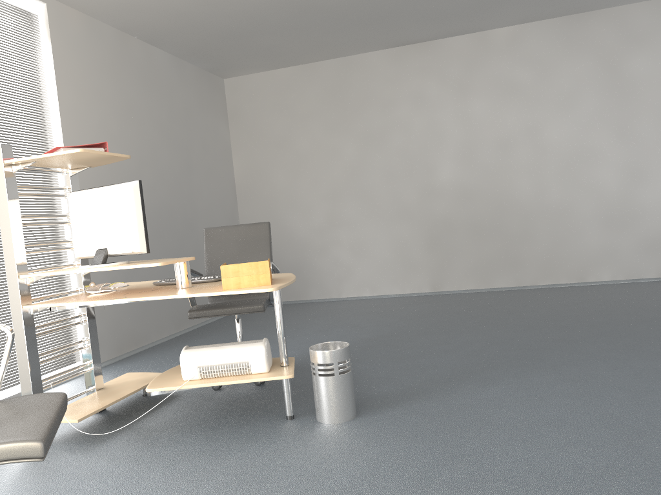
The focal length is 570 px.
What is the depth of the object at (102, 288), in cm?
324.7
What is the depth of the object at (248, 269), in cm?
282.4
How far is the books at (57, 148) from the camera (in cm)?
308.8
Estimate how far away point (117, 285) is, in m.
3.520
